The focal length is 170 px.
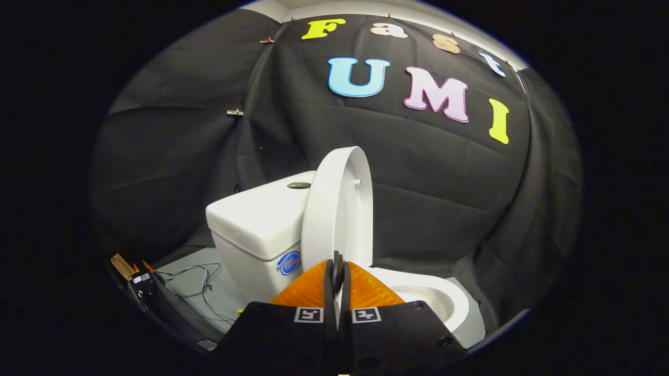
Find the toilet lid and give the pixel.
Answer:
(337, 206)

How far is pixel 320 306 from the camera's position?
0.253ft

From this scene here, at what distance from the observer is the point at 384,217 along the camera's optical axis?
2.619 feet

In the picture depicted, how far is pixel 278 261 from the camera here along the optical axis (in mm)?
160

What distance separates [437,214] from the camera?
0.740 metres

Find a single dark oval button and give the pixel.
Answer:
(299, 185)

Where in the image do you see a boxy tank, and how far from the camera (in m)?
(256,219), 0.163 m

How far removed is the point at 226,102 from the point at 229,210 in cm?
86.9

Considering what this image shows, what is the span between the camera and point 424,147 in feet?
2.203

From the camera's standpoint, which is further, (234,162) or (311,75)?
(234,162)

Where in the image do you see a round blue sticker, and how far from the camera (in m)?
(289, 262), 0.175 m

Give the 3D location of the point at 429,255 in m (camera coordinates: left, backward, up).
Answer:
(-0.513, -0.821, -0.390)

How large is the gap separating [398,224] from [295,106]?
0.837 metres

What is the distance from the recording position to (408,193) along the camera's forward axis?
741mm

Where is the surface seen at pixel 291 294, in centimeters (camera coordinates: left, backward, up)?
(3.0, -8.7, -7.1)

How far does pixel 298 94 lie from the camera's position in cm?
69.4

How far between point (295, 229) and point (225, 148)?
2.831ft

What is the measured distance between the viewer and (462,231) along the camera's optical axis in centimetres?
74.3

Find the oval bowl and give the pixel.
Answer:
(444, 300)

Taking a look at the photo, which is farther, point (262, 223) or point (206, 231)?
point (206, 231)

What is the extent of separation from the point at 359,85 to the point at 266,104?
0.495m

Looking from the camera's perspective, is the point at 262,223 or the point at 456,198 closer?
the point at 262,223

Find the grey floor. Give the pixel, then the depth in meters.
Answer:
(219,292), 0.533 meters
